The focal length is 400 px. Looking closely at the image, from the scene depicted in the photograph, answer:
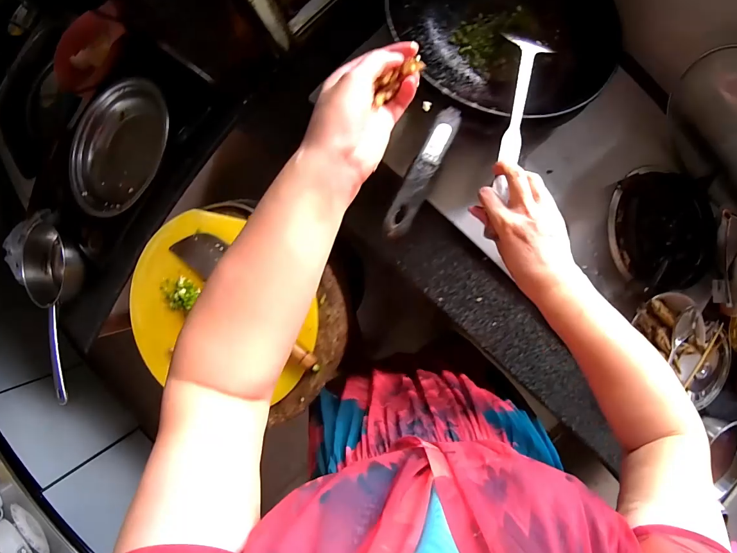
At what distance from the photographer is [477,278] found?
0.577 m

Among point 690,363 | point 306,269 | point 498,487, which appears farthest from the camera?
point 690,363

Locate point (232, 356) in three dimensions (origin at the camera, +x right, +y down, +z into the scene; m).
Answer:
(-0.102, 0.059, 0.281)

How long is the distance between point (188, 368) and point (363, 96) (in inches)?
9.51

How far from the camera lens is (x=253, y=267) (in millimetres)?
277

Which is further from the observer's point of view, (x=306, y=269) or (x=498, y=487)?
(x=306, y=269)

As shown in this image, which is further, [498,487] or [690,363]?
[690,363]

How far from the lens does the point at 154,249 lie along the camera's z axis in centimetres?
62.6

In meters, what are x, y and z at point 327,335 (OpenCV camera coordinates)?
(-0.066, 0.094, 0.629)

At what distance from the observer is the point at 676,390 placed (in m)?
0.277

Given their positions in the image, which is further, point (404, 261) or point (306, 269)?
point (404, 261)

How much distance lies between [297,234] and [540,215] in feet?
0.753

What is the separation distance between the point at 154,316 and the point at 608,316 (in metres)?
0.692

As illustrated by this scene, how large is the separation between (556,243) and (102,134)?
0.700 metres

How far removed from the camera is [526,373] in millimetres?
579

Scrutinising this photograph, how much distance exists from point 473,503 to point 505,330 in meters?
0.378

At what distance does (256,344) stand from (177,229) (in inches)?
17.20

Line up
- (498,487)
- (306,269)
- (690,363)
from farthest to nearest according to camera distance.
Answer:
(690,363)
(306,269)
(498,487)

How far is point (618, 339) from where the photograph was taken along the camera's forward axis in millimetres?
306

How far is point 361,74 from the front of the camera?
266 mm

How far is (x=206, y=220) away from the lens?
62.2 centimetres

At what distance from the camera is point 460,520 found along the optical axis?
0.732 feet

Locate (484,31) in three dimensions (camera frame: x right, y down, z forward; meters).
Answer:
(0.166, -0.367, 0.490)
